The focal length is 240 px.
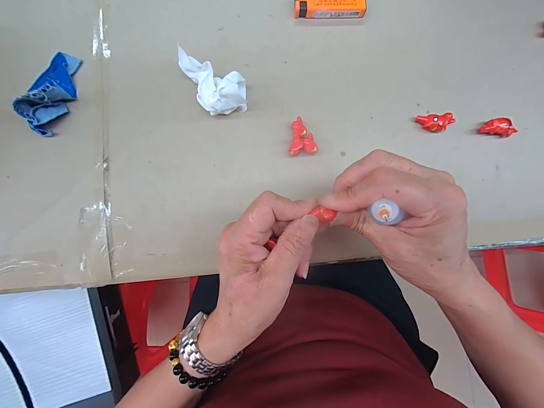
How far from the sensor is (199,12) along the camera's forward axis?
274mm

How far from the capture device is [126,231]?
0.256m

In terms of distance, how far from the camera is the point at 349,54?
28.1cm

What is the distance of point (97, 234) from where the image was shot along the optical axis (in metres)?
0.253

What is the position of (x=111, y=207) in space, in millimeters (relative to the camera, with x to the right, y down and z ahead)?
(-170, 4, 255)

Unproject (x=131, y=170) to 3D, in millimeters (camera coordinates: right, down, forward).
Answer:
(-151, -36, 260)

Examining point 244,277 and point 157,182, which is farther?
point 157,182

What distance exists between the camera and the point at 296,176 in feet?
0.855

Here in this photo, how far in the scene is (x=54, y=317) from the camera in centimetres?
46.8

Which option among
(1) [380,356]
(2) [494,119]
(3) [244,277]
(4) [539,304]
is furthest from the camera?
(4) [539,304]

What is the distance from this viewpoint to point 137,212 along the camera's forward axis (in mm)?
257

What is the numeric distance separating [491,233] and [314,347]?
0.236 meters

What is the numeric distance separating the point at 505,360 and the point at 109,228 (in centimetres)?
37.9

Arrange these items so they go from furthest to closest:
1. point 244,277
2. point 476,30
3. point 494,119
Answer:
point 476,30
point 494,119
point 244,277

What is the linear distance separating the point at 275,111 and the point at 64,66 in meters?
0.237

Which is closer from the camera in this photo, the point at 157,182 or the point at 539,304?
the point at 157,182

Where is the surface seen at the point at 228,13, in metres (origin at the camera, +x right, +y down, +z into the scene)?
(-0.050, -0.218, 0.277)

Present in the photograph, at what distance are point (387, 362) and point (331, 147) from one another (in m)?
0.221

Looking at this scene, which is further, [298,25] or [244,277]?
[298,25]

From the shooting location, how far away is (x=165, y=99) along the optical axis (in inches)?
10.35

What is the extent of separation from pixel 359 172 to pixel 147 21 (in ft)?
0.951

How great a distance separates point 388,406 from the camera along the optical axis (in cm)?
17.6

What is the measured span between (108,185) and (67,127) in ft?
0.268
